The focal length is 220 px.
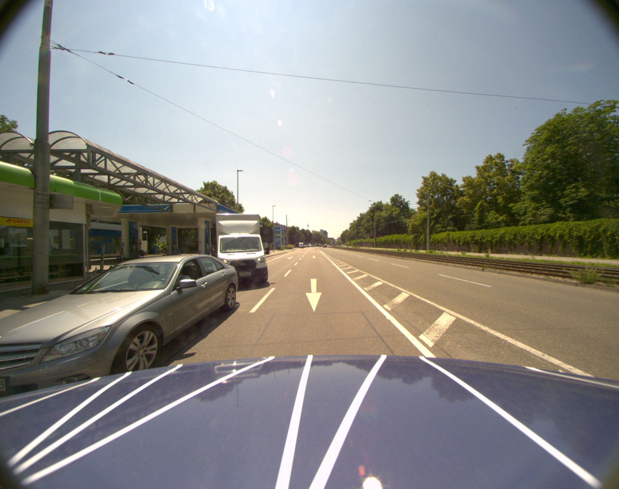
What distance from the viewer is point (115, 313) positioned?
2.70 meters

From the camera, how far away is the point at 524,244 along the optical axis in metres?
22.0

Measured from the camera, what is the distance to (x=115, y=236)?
1174 inches

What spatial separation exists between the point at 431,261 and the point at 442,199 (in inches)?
1158

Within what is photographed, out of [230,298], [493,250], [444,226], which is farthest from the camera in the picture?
[444,226]

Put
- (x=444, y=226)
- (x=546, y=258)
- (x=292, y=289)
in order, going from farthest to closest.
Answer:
(x=444, y=226)
(x=546, y=258)
(x=292, y=289)

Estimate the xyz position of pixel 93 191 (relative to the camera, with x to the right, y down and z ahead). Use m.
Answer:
(-8.65, -2.21, 8.64)

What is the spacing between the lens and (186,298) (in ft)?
11.4

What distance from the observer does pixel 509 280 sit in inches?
371

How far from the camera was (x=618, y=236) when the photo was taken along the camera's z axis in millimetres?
15033

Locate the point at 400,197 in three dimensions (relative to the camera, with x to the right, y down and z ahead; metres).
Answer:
(30.08, -16.50, 73.04)

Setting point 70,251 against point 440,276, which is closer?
point 440,276

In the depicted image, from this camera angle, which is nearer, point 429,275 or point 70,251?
point 429,275

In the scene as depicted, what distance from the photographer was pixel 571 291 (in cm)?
729

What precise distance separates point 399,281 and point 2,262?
13871 millimetres

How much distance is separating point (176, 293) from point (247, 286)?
5.94m

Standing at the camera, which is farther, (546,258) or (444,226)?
(444,226)

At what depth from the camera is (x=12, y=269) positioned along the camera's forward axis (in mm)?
10826

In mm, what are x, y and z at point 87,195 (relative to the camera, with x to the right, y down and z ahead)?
(-8597, -1973, 8355)

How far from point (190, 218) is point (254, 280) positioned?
67.9 ft

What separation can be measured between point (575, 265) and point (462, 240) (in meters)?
17.6

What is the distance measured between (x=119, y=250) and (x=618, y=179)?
53.6 metres

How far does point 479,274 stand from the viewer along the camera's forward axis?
431 inches
